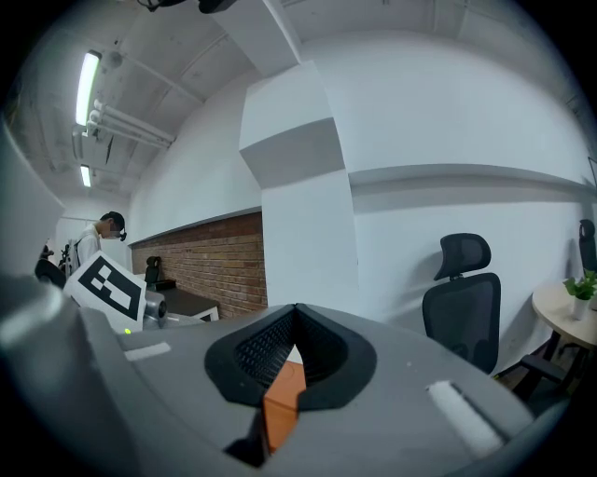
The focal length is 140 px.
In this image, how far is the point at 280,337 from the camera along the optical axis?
8.3 cm

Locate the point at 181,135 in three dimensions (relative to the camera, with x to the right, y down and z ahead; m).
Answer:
(-1.608, -1.387, 1.361)

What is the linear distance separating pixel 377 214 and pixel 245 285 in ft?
3.077

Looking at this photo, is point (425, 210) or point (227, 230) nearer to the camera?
point (425, 210)

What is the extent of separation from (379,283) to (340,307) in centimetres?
26.6

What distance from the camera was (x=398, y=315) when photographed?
22.53 inches

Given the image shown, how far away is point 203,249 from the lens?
3.723ft

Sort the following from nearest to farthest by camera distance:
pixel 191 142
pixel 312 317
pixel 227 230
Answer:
pixel 312 317 → pixel 227 230 → pixel 191 142

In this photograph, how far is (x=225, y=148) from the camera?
0.909 m

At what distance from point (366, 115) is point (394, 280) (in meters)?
0.812

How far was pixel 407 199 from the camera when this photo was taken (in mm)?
580

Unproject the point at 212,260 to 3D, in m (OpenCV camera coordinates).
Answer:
(-0.728, 0.210, 1.082)

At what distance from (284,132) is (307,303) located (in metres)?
0.686

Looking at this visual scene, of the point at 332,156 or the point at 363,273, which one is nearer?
the point at 332,156

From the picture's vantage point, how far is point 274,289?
62.7 cm

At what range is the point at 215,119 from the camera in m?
1.034

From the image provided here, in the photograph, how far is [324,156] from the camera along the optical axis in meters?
0.502
